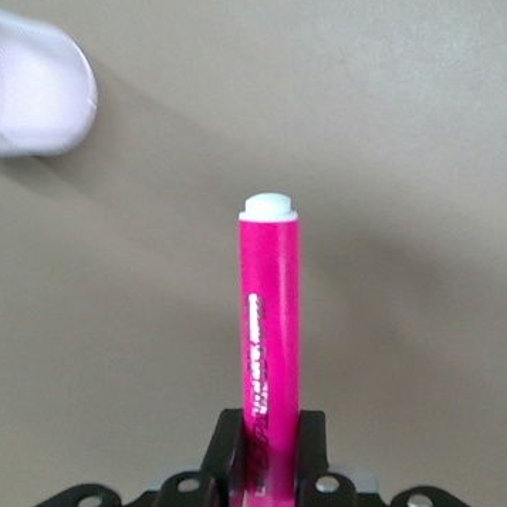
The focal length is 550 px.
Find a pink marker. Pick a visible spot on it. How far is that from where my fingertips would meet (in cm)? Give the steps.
Where the fingertips would meet: pixel (270, 442), depth ≈ 16.4 cm
Pink marker: pixel (269, 342), depth ≈ 14.1 cm
Forward = object depth − fingertip depth = 14.1 − 16.4 = -2.3 cm
Right of the fingertips ≈ 0.1 cm
Down from the fingertips ≈ -3.5 cm
Straight-line distance = √(forward² + right² + down²) = √((-2.3)² + 0.1² + (-3.5)²) = 4.2 cm
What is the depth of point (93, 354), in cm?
38.7
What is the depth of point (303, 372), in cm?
36.3
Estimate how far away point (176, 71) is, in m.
0.339
